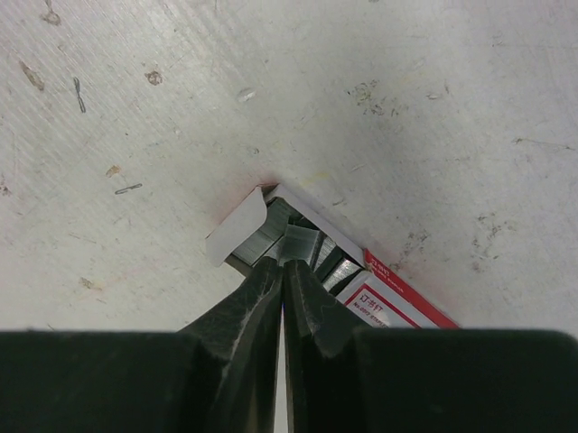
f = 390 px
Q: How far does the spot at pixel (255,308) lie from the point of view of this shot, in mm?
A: Roughly 92mm.
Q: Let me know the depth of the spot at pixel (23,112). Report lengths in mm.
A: It's about 147mm away.
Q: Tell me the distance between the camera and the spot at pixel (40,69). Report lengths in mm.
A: 138mm or so.
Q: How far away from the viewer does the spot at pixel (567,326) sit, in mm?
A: Approximately 181mm.
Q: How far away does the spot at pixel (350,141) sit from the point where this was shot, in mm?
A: About 144mm.
